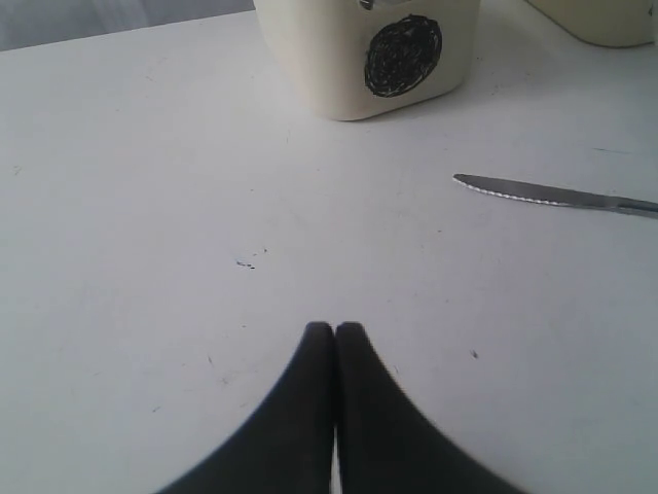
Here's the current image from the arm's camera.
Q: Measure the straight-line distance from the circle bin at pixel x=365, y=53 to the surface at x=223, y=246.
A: 17.3 centimeters
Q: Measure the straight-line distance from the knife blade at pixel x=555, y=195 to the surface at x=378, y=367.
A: 27.9 centimeters
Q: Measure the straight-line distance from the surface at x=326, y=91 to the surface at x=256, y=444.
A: 35.4 centimeters
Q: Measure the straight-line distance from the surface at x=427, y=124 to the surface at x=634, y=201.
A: 16.0 centimeters
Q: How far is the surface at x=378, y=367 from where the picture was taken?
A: 9.2 centimeters
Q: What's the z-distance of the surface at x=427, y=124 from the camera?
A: 41.3 centimeters
